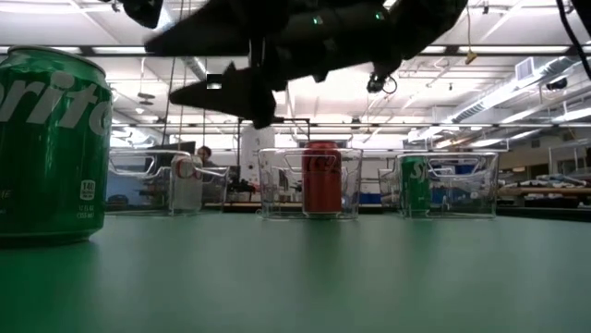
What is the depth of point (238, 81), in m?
0.305
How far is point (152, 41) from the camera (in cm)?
21.8
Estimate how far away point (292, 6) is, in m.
0.263
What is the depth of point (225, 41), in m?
0.207
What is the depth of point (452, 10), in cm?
27.2
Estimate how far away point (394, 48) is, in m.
0.279
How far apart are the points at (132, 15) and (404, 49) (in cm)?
32.3
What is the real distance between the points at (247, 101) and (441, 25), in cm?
19.4
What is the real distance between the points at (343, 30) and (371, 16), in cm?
3.0
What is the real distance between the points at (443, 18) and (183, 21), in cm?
23.2
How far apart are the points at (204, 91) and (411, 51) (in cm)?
21.4
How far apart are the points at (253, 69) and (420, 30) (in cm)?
15.9
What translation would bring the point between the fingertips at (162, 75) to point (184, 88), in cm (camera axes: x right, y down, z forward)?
0.6, 0.2, 3.5
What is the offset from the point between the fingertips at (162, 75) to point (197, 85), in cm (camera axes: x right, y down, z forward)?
1.7, -0.2, 3.9
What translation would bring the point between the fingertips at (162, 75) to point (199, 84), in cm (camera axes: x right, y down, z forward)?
1.8, -0.3, 4.0
